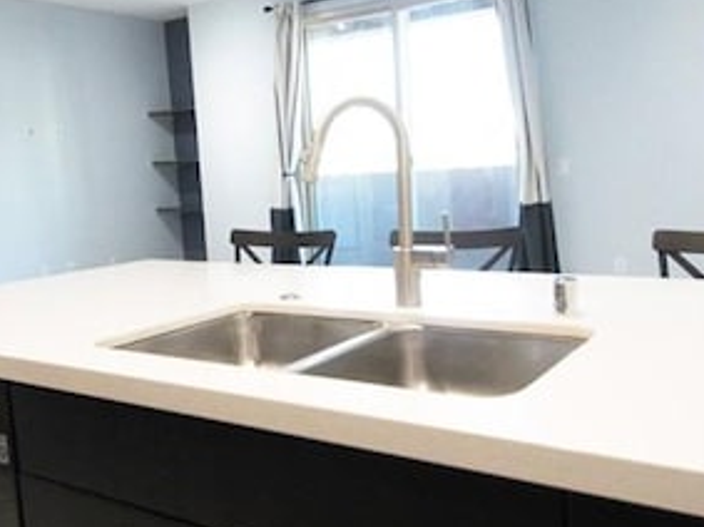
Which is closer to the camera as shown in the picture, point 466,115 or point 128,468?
point 128,468

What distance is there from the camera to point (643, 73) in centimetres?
409

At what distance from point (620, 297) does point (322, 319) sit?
0.58 m

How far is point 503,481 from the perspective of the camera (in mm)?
716

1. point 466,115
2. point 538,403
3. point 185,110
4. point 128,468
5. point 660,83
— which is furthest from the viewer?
point 185,110

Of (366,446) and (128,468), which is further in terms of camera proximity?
(128,468)

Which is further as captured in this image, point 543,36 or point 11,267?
point 11,267

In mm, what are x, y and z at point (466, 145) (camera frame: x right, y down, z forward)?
(782, -815, 4789)

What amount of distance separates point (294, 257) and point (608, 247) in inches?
84.9

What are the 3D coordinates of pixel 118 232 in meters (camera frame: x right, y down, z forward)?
(-2.13, -0.29, 6.42)

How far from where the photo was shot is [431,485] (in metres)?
0.77

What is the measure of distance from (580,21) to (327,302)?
3498 millimetres

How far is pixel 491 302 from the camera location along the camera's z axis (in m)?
1.40

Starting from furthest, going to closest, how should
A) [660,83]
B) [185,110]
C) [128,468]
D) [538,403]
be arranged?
[185,110] → [660,83] → [128,468] → [538,403]

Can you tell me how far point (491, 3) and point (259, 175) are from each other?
2300 mm

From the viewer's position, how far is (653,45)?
404cm

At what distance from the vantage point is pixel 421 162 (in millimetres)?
5012

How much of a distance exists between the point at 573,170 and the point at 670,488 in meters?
4.06

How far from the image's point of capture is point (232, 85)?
5.83 metres

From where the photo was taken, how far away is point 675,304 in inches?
49.2

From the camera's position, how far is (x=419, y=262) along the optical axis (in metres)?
1.42

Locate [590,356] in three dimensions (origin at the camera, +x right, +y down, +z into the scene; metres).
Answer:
(0.32, 0.12, 0.95)

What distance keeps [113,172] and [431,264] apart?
18.0ft
